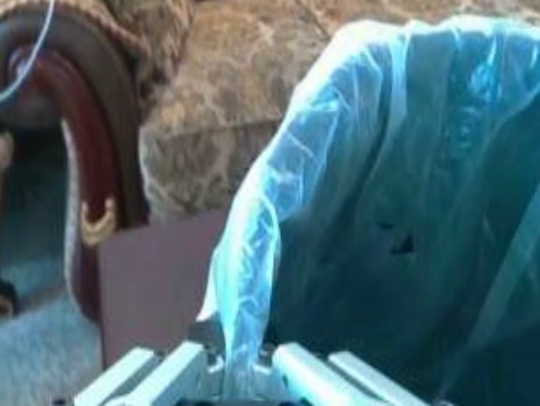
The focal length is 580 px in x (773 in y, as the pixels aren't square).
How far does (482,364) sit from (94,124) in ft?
3.370

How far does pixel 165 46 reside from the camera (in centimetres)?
129.0

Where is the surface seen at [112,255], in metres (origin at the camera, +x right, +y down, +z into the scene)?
(-0.226, 0.055, 0.807)

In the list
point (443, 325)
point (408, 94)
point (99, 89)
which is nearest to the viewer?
point (408, 94)

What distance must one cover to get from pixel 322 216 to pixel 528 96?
94mm

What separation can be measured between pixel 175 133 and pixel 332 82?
1024 millimetres

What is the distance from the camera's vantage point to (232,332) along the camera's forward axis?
0.171 m

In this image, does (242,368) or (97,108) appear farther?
(97,108)

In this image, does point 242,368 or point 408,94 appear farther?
point 408,94

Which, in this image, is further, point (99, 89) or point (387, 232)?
point (99, 89)

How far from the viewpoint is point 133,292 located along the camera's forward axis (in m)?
0.759

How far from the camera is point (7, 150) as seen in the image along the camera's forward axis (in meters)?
1.163

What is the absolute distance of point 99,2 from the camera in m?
1.184

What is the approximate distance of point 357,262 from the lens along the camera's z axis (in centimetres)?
25.9

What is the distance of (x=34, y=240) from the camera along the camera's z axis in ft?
4.779

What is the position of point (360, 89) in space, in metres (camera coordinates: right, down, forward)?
(0.034, -0.033, 0.221)

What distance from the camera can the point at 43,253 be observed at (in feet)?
4.894

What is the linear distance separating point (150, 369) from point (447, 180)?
5.88 inches

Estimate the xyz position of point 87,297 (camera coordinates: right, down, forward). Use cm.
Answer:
(-41.1, 15.9, 126.9)

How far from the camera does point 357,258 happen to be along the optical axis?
10.19 inches

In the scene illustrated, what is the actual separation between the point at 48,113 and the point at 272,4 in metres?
0.734

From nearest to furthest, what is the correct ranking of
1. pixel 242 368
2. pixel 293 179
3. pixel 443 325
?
pixel 242 368
pixel 293 179
pixel 443 325

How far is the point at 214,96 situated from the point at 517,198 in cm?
103.5
